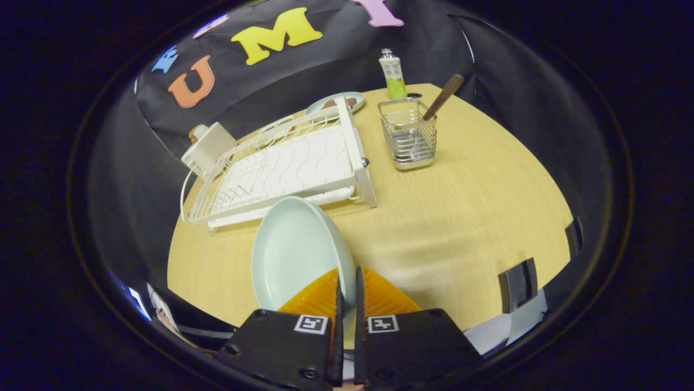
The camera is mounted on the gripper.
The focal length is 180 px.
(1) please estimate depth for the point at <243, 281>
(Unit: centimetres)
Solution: The camera is 23 cm from the point at <243, 281>.
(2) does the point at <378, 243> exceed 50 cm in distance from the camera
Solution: No
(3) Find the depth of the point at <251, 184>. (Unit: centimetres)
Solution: 37 cm.
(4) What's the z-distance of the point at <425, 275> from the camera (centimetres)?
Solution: Looks like 18 cm.
